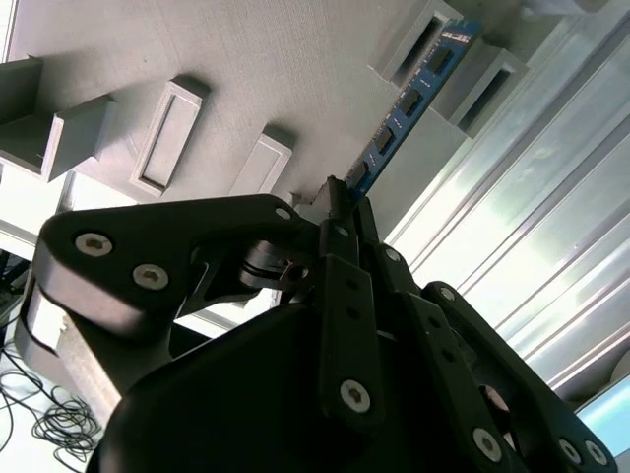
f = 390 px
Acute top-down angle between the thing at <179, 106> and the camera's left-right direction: 59 deg
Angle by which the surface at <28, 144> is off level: 85 deg
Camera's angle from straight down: 31 deg
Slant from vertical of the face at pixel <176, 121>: 86 deg
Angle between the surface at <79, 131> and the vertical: 2 deg
